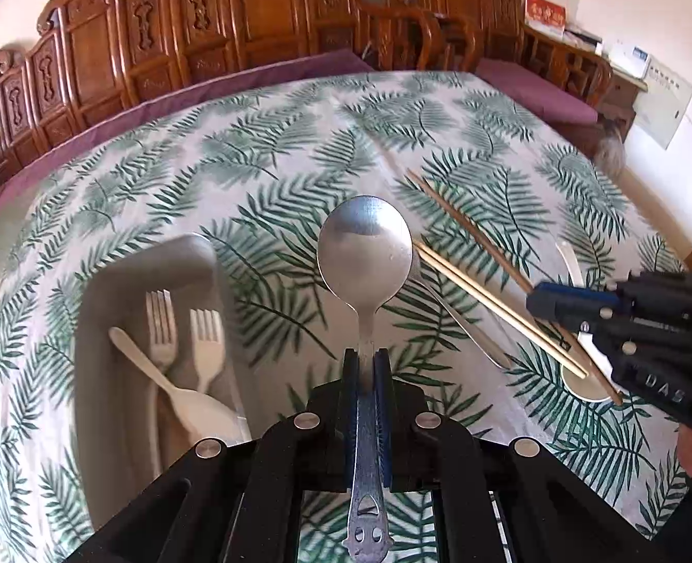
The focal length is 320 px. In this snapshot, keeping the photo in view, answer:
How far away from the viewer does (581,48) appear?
0.735 meters

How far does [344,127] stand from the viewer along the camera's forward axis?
1.293ft

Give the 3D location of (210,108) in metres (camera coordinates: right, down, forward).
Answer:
(-0.243, -0.301, 0.465)

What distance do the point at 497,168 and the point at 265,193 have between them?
0.276m

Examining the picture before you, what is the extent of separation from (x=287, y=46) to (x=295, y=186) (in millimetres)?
979

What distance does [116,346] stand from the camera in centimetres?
20.2

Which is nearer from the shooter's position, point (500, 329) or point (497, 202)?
point (500, 329)

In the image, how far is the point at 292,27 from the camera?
0.871 metres

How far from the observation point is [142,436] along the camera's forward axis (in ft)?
0.569

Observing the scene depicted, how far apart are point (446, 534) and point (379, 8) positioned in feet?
3.741

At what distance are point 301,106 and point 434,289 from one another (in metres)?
0.370

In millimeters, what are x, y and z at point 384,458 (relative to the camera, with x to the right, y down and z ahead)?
(9, 45, 72)

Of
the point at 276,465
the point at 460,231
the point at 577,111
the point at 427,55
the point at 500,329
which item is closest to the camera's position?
the point at 276,465

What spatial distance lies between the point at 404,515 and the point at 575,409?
14.7 centimetres

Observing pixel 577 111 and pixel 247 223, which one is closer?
pixel 247 223

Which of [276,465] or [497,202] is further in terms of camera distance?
[497,202]

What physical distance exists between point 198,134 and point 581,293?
504mm

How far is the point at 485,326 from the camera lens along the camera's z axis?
8.78 inches

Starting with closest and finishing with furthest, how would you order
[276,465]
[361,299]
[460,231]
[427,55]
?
[276,465] → [361,299] → [460,231] → [427,55]

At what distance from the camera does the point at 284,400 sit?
0.644 ft

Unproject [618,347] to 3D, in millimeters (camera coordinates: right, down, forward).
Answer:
(119, 29, 99)

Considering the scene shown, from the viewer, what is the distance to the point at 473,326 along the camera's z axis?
22.3 centimetres

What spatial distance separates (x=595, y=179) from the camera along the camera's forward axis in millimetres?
348
